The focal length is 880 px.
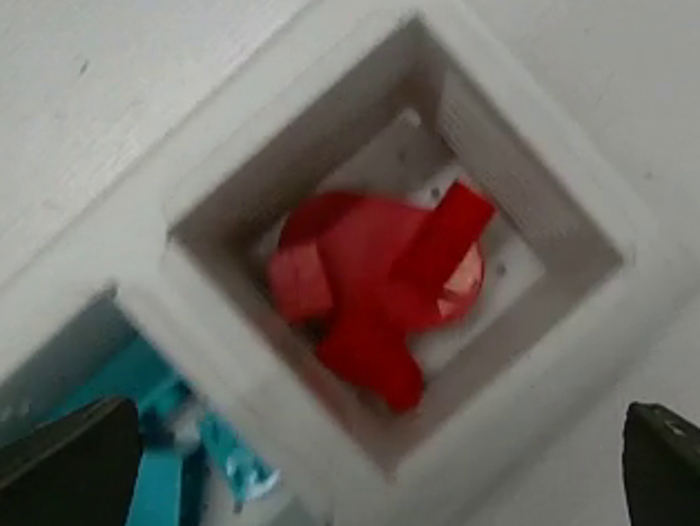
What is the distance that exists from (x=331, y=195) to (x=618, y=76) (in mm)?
127

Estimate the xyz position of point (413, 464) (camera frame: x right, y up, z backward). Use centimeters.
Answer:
(1.4, -4.6, -19.5)

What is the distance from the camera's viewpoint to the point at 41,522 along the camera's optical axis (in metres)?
0.114

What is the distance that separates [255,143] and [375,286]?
82 mm

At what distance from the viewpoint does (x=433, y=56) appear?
213 millimetres

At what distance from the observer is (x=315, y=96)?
0.198m

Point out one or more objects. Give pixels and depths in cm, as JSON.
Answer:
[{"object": "white end bin", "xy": [600, 195], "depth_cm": 19.4}]

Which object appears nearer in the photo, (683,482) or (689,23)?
(683,482)

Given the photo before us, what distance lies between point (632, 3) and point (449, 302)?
0.143 meters

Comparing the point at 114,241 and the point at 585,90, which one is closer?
the point at 114,241

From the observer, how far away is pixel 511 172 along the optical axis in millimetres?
234

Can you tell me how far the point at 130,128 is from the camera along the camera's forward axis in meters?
0.332

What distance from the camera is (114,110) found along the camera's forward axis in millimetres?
333

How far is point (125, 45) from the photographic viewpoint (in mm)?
333

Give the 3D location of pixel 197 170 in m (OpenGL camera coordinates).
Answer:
(-0.034, 0.020, -0.199)

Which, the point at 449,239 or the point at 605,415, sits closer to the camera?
the point at 449,239

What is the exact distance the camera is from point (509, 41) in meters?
0.325

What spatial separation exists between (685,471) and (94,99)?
10.85 inches
